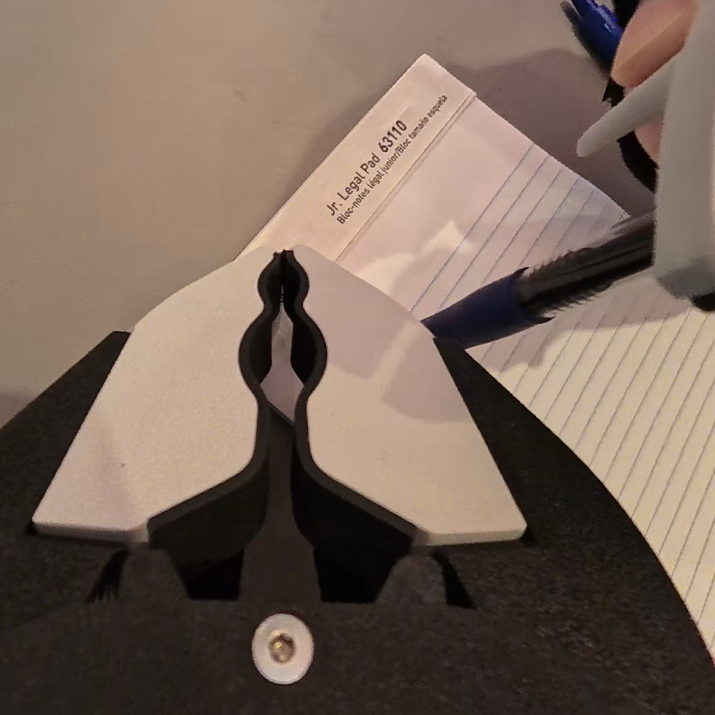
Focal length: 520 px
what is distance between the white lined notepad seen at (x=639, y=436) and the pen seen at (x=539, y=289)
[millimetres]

108 millimetres

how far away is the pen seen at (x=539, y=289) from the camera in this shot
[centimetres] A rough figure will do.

10 centimetres

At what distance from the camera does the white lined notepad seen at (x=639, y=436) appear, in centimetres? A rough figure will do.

18 centimetres

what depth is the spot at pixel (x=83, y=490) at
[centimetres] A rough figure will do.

7 centimetres

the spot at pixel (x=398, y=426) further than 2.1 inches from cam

Yes

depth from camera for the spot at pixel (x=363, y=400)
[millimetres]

85 millimetres

